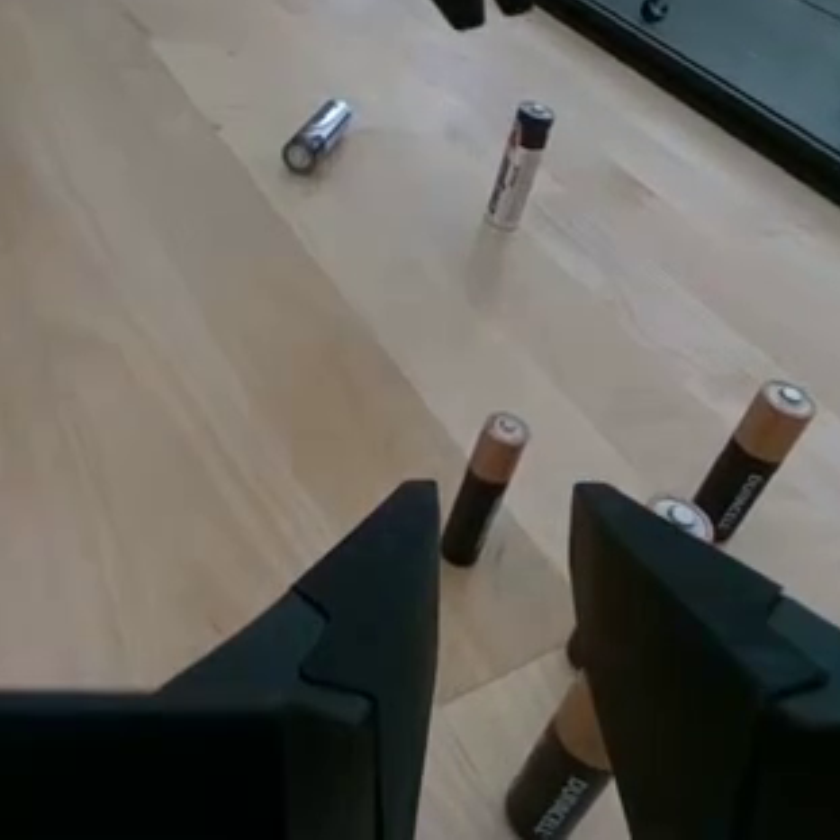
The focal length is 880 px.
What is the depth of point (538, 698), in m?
0.18
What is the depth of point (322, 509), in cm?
21.0
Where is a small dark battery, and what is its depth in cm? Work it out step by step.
Pixel: (568, 771)
Edge pixels: (536, 747), (603, 787)
Size in pixels = sqrt((603 - 536)^2 + (787 - 747)^2) = 78 px
Actual size ≈ 1.3 cm
Distance from the camera = focal length * actual size / size in pixels = 880 * 1.3 / 78 = 14.7 cm
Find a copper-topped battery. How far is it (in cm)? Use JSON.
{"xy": [503, 438], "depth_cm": 18.3}
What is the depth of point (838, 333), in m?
0.34
